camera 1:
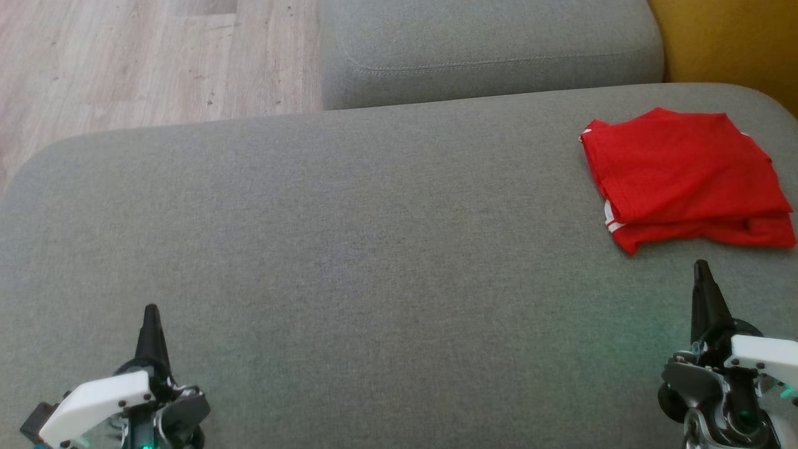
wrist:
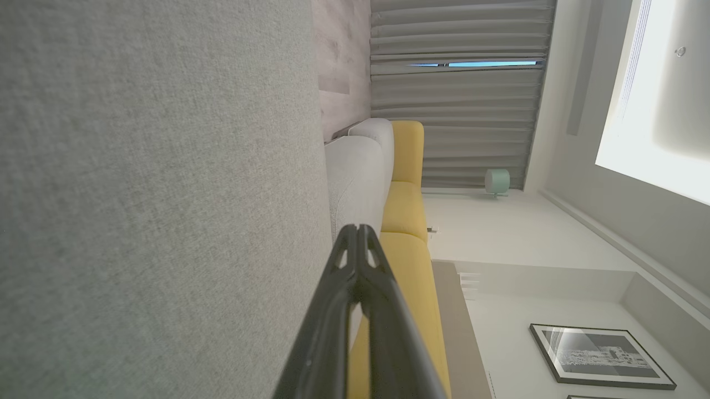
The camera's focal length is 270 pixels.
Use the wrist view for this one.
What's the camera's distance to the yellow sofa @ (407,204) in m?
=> Around 2.18 m
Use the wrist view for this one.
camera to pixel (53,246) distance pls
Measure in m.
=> Around 0.08 m
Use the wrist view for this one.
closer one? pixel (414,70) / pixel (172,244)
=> Pixel (172,244)
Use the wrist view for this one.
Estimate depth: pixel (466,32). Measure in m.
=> Around 3.02 m
